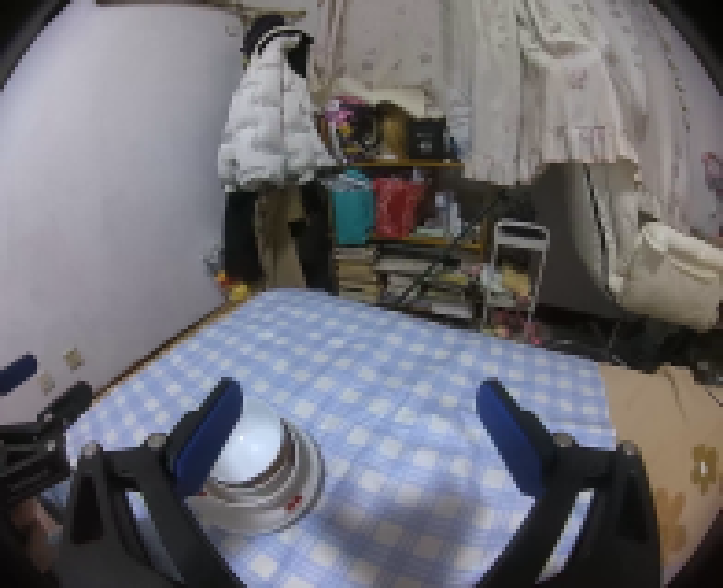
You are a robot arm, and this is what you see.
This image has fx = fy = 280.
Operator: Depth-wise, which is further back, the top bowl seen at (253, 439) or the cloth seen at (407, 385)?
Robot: The cloth
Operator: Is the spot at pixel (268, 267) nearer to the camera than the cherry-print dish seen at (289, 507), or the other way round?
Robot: The cherry-print dish seen at (289, 507)
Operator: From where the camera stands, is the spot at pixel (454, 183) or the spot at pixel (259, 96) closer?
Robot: The spot at pixel (259, 96)
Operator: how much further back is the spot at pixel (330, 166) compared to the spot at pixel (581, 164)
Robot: 58.0 centimetres
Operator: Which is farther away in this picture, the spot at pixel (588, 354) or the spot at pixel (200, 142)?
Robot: The spot at pixel (200, 142)
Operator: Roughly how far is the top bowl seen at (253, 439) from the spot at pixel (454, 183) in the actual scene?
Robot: 126.6 centimetres
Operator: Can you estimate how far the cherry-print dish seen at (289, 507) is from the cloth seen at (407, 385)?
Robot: 26.4 centimetres
